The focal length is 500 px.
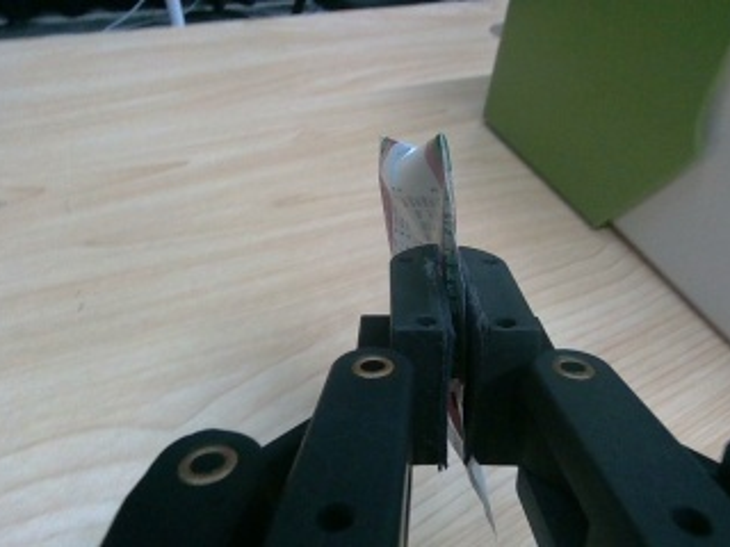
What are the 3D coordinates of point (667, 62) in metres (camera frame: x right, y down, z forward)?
(0.126, -0.088, 0.197)

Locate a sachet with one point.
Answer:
[418, 203]

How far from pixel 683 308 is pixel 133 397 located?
24.1 cm

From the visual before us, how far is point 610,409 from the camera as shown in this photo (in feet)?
0.205

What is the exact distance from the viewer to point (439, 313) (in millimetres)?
84

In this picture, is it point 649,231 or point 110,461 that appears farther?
point 649,231

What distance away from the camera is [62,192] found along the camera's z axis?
265 millimetres

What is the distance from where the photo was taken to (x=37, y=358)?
197 millimetres

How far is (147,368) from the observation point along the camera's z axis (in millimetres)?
196

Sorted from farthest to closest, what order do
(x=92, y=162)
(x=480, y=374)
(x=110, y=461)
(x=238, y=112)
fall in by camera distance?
(x=238, y=112)
(x=92, y=162)
(x=110, y=461)
(x=480, y=374)

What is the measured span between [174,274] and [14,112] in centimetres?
18.3

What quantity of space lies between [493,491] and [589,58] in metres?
0.203

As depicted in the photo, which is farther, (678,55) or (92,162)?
(92,162)

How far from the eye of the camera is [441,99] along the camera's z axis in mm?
353

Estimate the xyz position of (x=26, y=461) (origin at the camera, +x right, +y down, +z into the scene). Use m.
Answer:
(-0.112, 0.062, 0.170)

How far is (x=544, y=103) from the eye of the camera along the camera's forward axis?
271mm

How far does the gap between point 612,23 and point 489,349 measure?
0.685 feet

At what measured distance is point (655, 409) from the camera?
19.0 cm
